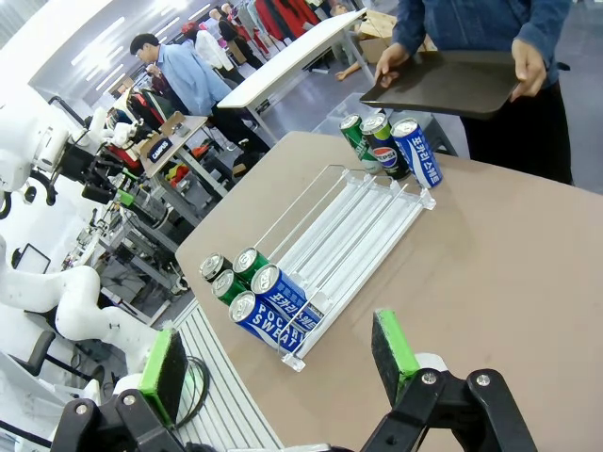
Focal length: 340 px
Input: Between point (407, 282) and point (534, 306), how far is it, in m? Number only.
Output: 0.209
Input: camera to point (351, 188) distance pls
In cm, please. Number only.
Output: 75.7
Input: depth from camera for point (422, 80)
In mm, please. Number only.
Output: 754
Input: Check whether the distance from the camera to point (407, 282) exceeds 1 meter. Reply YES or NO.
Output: NO
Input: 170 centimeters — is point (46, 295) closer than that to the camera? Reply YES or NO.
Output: YES
